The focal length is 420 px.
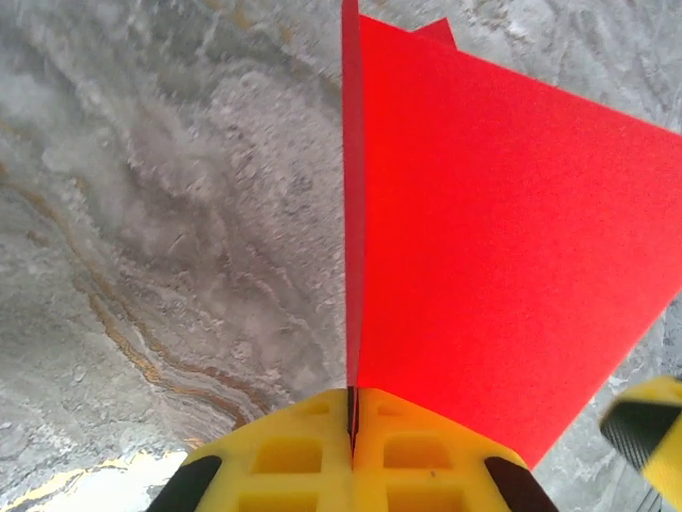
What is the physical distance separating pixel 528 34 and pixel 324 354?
0.209 meters

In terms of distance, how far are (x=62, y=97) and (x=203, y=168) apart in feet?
0.121

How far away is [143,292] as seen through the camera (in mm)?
115

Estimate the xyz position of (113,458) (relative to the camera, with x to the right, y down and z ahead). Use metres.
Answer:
(-0.064, 0.055, 0.113)

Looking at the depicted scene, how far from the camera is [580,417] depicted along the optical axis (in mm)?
341

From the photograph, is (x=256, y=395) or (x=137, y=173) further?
(x=256, y=395)

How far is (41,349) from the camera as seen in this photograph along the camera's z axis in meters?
0.100

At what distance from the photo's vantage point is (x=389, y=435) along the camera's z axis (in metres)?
0.070

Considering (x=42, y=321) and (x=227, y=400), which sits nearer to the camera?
(x=42, y=321)

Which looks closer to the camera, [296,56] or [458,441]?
[458,441]

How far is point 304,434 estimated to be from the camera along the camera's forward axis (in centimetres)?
7.0

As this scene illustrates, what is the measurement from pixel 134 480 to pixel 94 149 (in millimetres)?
91

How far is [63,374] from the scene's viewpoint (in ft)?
0.341

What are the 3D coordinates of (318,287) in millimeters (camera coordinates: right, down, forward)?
(-10, 11, 154)

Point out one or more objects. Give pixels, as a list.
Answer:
- red paper (501, 245)

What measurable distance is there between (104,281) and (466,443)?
9.5cm

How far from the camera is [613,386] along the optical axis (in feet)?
1.278

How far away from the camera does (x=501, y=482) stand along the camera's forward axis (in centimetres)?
5.7
